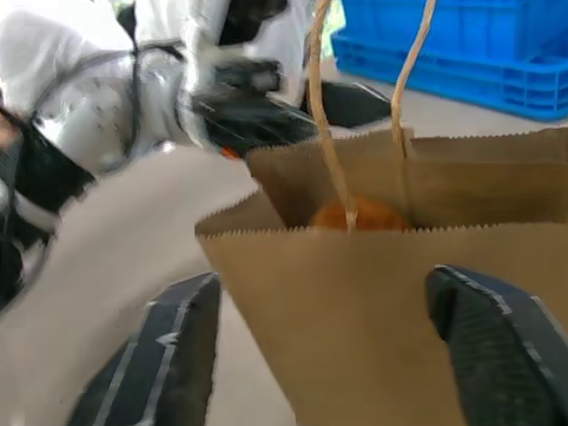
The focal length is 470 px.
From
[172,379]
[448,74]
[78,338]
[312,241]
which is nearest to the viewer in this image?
[172,379]

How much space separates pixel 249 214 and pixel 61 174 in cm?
18.3

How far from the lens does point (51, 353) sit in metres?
0.40

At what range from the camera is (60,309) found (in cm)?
43.9

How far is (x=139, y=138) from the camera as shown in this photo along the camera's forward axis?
356 mm

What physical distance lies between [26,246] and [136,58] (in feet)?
0.52

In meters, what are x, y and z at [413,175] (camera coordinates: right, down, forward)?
(0.056, -0.016, 0.202)

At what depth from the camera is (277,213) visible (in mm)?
235

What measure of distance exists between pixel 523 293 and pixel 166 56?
32.6 cm

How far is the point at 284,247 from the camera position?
181mm

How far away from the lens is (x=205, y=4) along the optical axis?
0.28 metres

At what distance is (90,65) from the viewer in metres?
0.34

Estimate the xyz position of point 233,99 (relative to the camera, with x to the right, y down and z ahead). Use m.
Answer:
(-0.031, -0.069, 0.289)

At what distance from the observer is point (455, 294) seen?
0.09m

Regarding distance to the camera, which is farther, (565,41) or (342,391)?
(565,41)

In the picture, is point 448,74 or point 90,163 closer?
point 90,163

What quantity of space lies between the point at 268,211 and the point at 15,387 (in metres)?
0.30

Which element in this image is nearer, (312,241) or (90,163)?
(312,241)

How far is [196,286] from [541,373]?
2.26 inches

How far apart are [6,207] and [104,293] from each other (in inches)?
5.83

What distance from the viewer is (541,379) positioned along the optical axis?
0.06 m

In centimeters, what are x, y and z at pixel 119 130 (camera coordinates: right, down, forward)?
(-12.0, -6.0, 34.3)

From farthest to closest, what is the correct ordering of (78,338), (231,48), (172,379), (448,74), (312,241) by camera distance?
1. (448,74)
2. (78,338)
3. (231,48)
4. (312,241)
5. (172,379)
